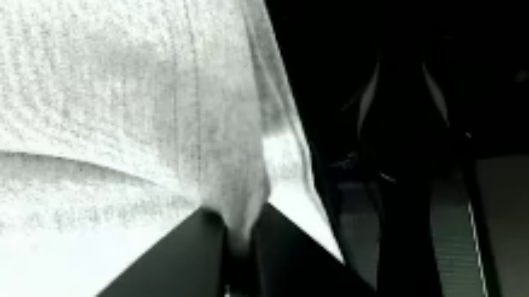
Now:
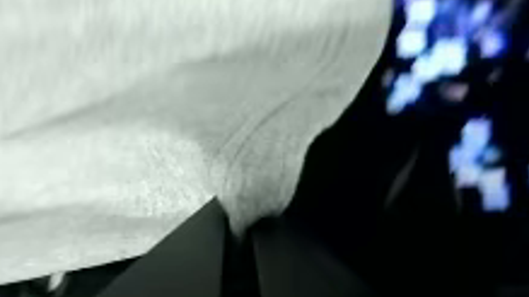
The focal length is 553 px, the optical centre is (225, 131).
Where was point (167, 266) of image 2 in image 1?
on the gripper
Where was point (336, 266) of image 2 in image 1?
on the gripper
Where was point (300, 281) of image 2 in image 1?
on the gripper
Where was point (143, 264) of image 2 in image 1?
on the gripper
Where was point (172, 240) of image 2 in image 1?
on the gripper
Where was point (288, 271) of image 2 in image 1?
on the gripper
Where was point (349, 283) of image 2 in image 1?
on the gripper
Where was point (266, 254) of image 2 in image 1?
on the gripper
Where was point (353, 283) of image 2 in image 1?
on the gripper
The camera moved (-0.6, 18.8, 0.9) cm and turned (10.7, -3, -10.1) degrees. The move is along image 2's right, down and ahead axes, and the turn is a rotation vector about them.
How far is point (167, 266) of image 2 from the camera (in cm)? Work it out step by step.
In image 1: it moves with the camera, so can't triangulate
Estimated depth ≈ 14.2 cm
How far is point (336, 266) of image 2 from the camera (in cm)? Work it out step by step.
In image 1: it moves with the camera, so can't triangulate
Estimated depth ≈ 13.2 cm
